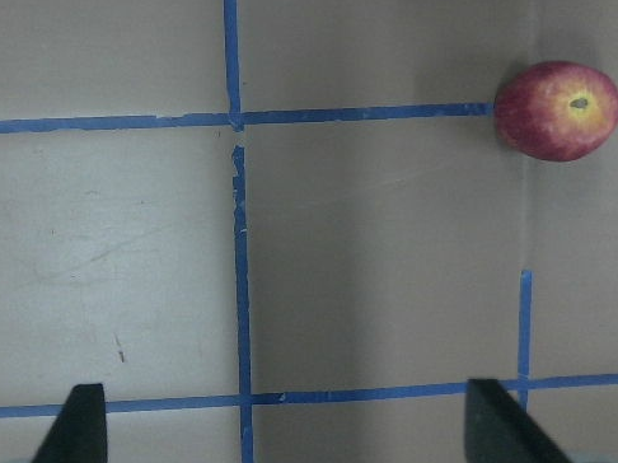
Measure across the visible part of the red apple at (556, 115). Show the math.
Real size ≈ 7.2 cm
Endpoints: (556, 61), (556, 160)
Size in the image = 160 - 61 = 99 px
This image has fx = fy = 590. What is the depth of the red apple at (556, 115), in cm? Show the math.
Depth = focal length · real size / size in the image = 590 · 7.2 / 99 = 42.9 cm
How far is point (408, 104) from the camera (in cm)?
47.2
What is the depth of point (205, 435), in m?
0.506
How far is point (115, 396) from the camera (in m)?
0.498
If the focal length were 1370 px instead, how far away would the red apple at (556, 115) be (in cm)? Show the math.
Depth = focal length · real size / size in the image = 1370 · 7.2 / 99 = 99.6 cm
